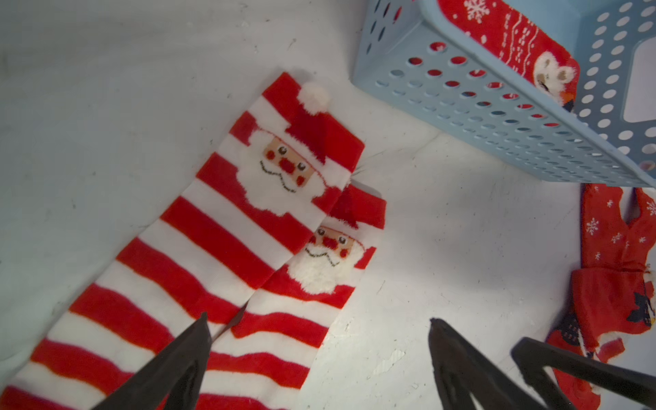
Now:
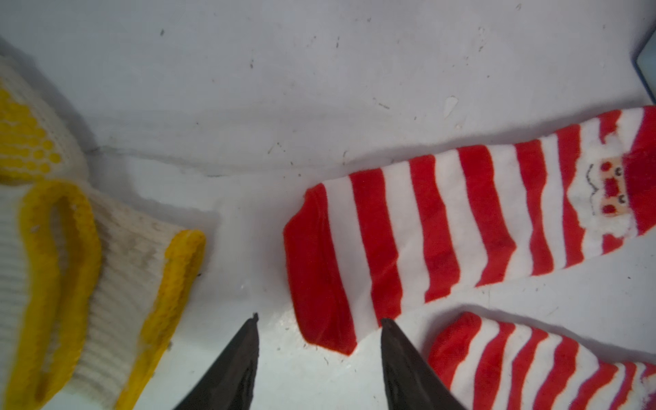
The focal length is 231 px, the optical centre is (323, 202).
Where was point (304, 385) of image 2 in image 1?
out of view
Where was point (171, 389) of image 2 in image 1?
out of view
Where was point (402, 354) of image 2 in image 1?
on the gripper
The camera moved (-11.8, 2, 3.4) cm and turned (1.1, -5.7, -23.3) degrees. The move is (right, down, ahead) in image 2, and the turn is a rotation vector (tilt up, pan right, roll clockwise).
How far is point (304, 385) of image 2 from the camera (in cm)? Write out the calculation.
In image 1: out of view, so can't triangulate
Depth by eye ≈ 12.0 cm
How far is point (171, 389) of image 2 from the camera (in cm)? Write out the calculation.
In image 1: out of view, so can't triangulate
Depth by eye ≈ 10.5 cm
